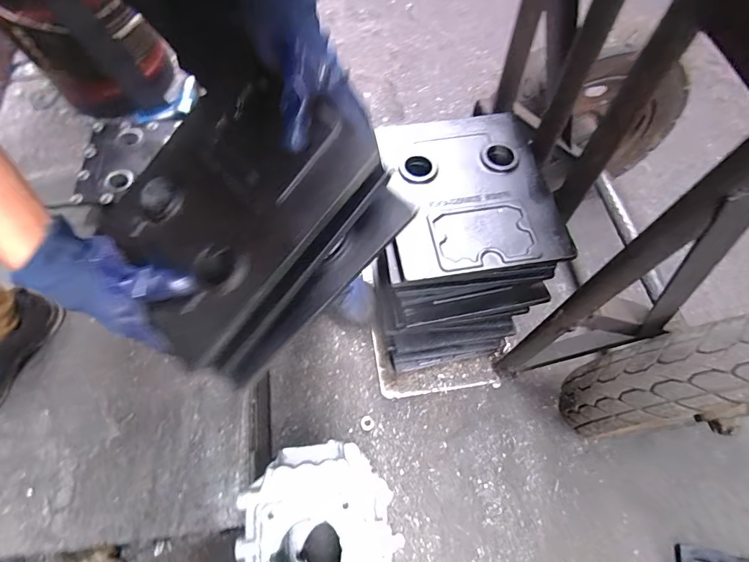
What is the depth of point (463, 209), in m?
0.542
